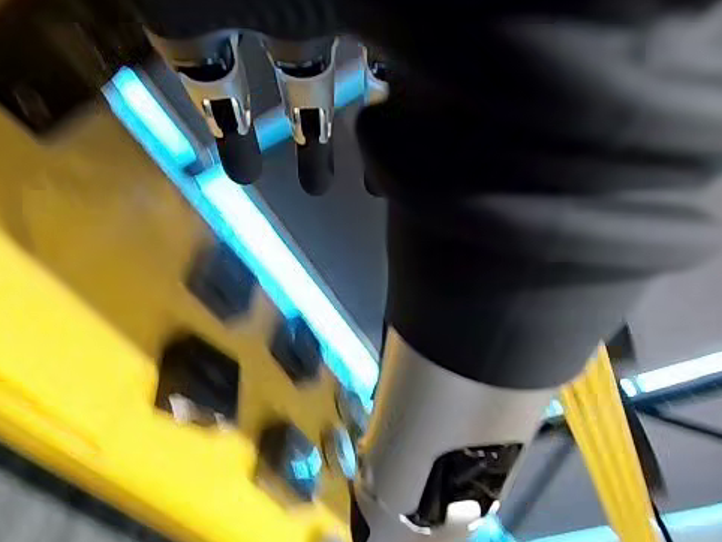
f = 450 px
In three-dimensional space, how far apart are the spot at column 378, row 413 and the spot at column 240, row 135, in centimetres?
About 12 cm, straight-line.

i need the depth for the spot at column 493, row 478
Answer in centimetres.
Looks like 9 cm.

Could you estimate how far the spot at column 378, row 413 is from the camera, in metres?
0.10 m, roughly.

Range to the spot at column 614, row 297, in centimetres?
About 7 cm.

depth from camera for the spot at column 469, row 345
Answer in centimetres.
7 cm from the camera.

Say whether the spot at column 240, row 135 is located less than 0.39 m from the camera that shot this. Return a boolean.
true

